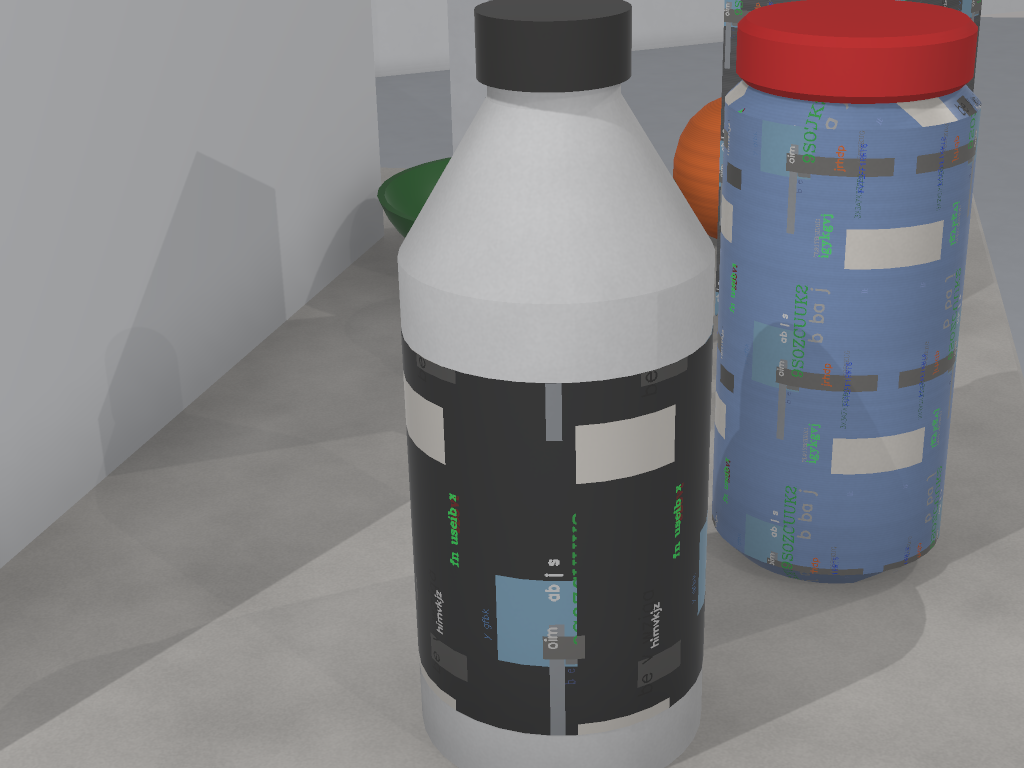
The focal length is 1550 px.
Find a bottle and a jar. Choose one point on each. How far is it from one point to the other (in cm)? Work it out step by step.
Bottle: pixel (558, 412), depth ≈ 29.2 cm
Jar: pixel (841, 282), depth ≈ 36.5 cm
Difference in the image plane ≈ 7.5 cm
Depth difference = 36.5 - 29.2 = 7.3 cm
Total distance = √(difference in the image plane² + depth difference²) = √(7.5² + 7.3²) = 10.5 cm
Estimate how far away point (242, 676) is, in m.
0.370
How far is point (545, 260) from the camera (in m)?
0.285
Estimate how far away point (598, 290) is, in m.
0.284
